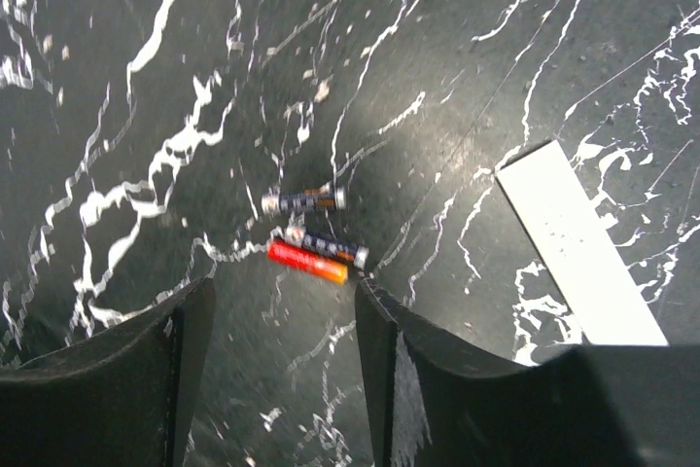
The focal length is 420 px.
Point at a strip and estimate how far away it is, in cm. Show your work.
Position in the image: (539, 182)
Edges: (552, 274), (611, 242)
Size in pixels = sqrt((611 - 552)^2 + (274 - 242)^2) = 67 px
Actual size ≈ 2.9 cm
Distance = focal length * actual size / size in pixels = 420 * 2.9 / 67 = 18.2 cm
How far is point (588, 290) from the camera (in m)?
0.198
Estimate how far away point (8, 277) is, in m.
0.265
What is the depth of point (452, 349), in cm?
8.2
